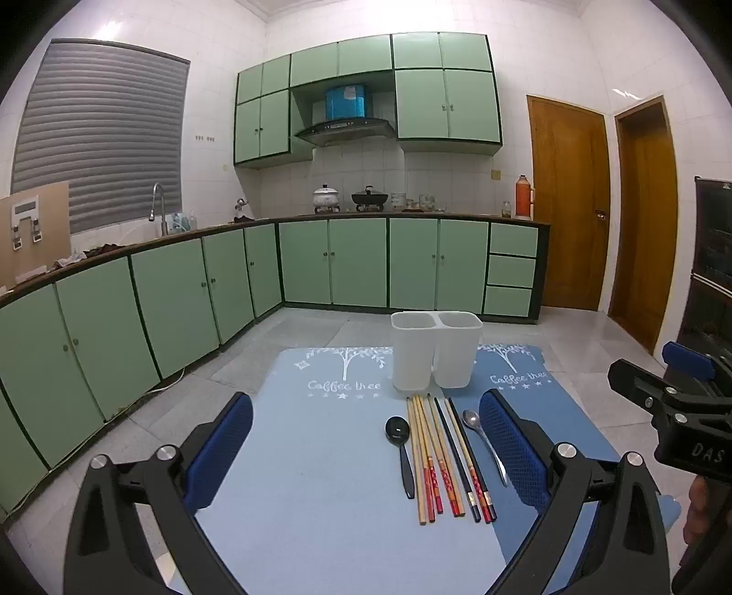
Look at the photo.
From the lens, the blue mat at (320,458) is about 13.1 in away.
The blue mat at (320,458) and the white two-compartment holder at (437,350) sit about 9.8 in from each other.
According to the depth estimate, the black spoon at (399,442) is 14.0 in from the camera.
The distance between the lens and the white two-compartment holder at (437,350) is 17.8 in.
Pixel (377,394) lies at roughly 18.4 in from the camera.
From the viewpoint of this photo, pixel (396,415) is 16.2 in away.
